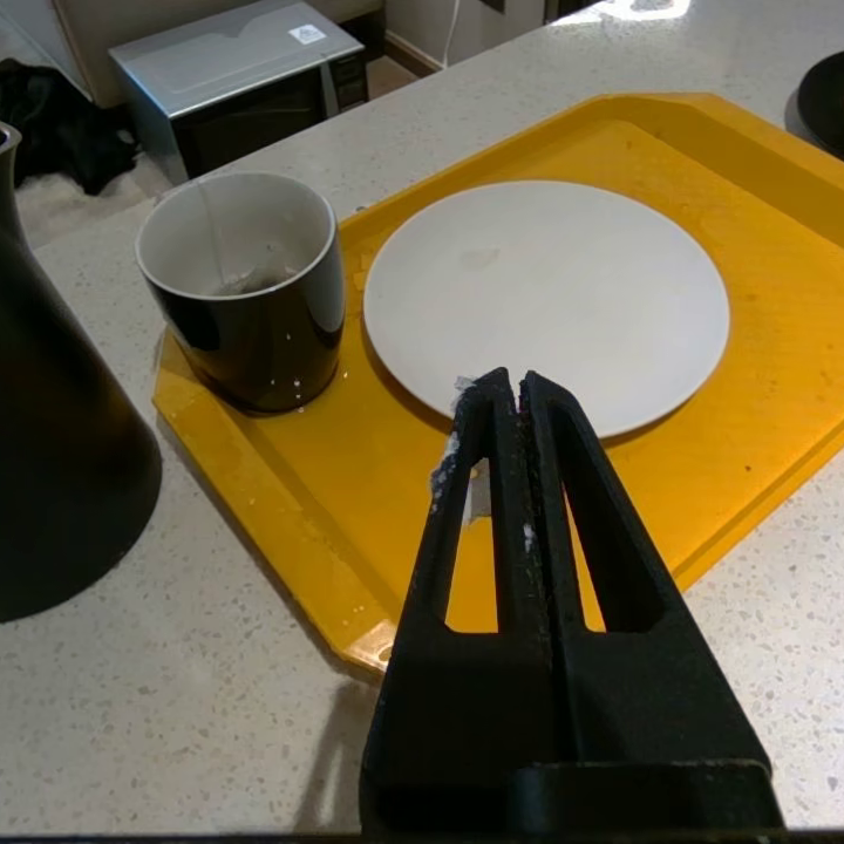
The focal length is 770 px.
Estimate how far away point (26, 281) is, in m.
0.278
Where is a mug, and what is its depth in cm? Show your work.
Position in the image: (238, 238)
Endpoints: (227, 173), (261, 411)
Apparent size = sqrt((261 - 227)**2 + (411 - 173)**2) = 240 px
Physical size ~ 11.7 cm
Distance from the camera = focal length * physical size / apparent size = 770 * 11.7 / 240 = 37.5 cm
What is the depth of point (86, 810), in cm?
29.4
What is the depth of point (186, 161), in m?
1.640
